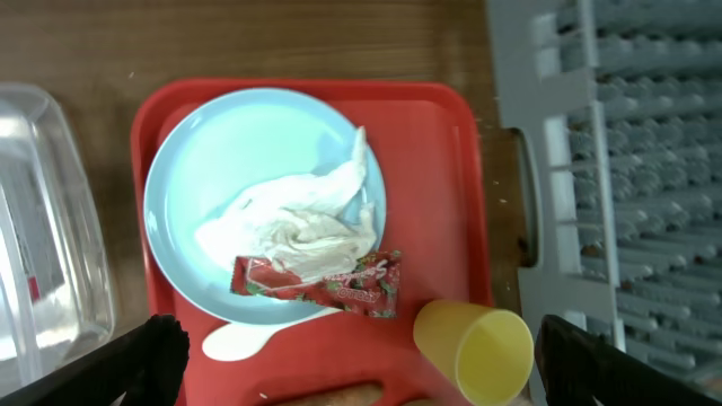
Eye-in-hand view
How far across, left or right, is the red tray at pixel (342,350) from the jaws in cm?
1.6cm to the left, roughly.
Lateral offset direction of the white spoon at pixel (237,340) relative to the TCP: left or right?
Pretty sure it's left.
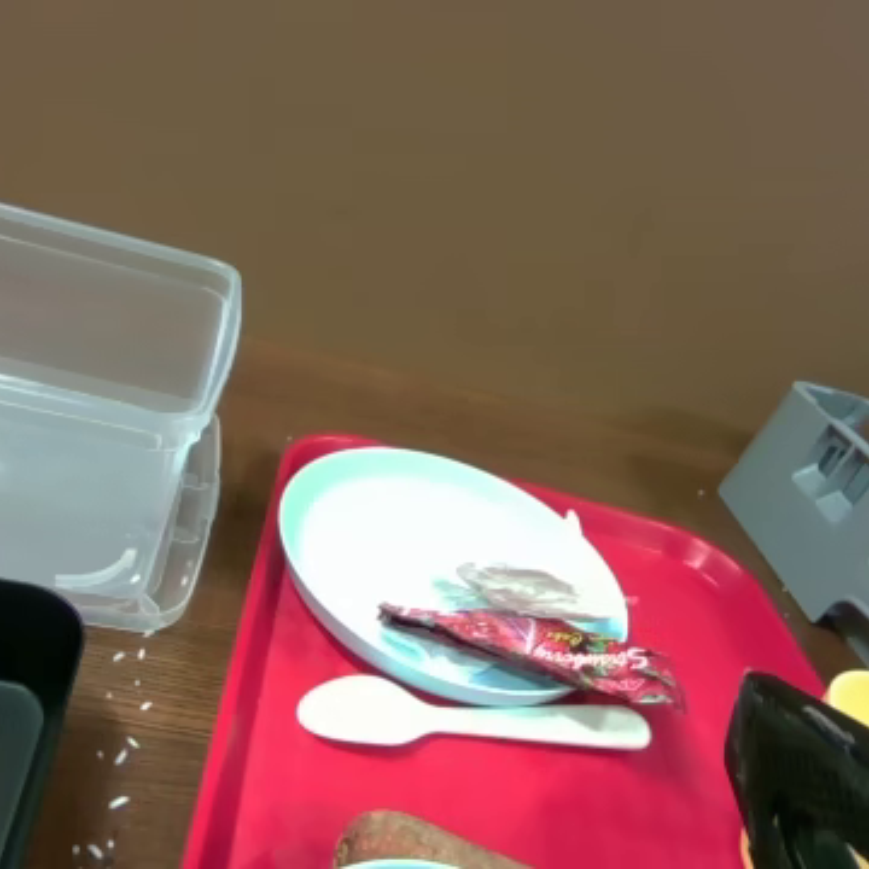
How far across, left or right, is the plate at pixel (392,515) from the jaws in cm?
2.2cm to the right, roughly.
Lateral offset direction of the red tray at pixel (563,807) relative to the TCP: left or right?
Pretty sure it's right.
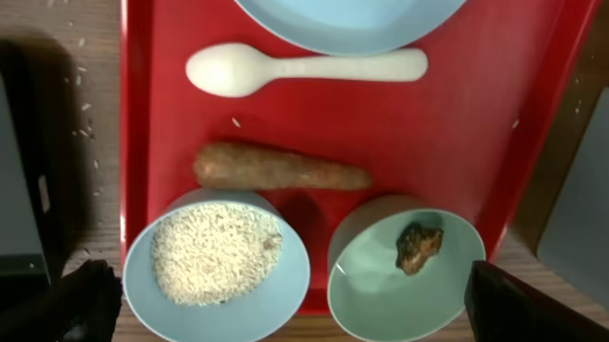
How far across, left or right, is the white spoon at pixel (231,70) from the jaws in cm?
3.8cm to the left, roughly.
